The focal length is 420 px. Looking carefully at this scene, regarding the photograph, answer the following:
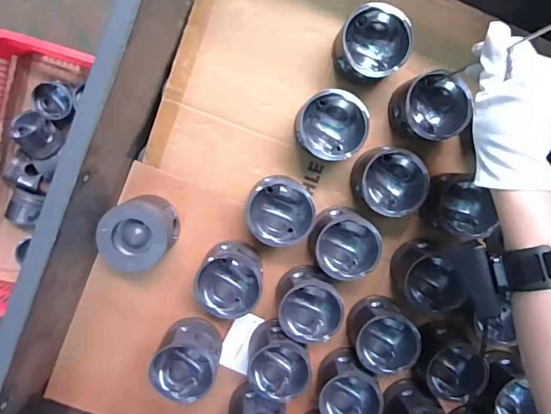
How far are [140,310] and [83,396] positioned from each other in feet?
0.505

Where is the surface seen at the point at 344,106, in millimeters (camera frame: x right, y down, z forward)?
(85, -125, 511)

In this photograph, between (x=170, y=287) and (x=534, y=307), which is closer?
(x=534, y=307)

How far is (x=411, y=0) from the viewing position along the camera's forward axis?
1.799 ft

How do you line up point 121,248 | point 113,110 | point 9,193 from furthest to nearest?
point 9,193 > point 121,248 > point 113,110

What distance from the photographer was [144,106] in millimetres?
534

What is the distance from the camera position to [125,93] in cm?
44.2

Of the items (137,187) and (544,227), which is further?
(137,187)

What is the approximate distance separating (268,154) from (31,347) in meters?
0.368

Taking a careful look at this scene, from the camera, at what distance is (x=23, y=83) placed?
100.4cm

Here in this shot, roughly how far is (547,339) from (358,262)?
253 mm

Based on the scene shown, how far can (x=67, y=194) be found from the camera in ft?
1.416

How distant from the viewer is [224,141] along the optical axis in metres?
0.576

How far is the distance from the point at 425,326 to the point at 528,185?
34.1 cm

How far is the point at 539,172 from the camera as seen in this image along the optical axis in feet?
1.180

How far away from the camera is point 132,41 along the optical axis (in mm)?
414

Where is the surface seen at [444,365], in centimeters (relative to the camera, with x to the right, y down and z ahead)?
(24.3, 22.8, 59.9)

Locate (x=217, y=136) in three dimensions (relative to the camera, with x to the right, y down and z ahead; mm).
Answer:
(-79, -97, 575)

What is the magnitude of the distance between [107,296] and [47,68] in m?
0.708

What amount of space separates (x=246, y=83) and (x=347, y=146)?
0.163 meters

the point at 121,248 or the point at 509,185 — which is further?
the point at 121,248

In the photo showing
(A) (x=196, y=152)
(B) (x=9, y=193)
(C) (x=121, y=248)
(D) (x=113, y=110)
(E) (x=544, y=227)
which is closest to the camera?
(E) (x=544, y=227)

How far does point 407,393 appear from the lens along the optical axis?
604 millimetres
